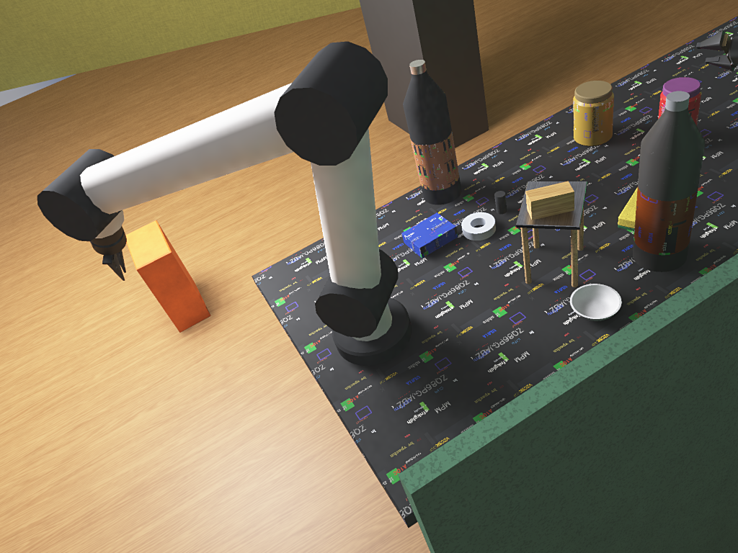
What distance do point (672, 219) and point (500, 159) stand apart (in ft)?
1.666

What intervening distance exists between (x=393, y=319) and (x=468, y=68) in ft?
5.500

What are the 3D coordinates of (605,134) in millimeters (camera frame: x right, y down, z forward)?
(523, -315, 1316)

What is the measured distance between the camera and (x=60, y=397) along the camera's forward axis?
2.066 m

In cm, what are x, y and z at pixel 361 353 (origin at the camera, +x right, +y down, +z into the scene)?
(-1.3, 13.3, 101.8)

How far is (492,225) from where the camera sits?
1201 millimetres

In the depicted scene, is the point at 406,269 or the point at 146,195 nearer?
the point at 146,195

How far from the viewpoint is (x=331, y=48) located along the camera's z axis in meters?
0.745

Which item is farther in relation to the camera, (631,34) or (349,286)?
(631,34)

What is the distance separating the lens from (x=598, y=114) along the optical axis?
1.281 meters

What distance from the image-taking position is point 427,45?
2.268m

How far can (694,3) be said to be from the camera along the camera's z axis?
303.9 centimetres

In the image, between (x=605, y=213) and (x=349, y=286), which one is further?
(x=605, y=213)

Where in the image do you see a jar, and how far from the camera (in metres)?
[593, 113], 1.280 metres

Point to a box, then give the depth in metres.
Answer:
[429, 235], 1.210 metres

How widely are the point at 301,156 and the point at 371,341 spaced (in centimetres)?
39.3

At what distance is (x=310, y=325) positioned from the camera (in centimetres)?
114.6

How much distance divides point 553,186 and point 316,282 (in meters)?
0.512

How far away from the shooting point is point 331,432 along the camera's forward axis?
5.555 ft
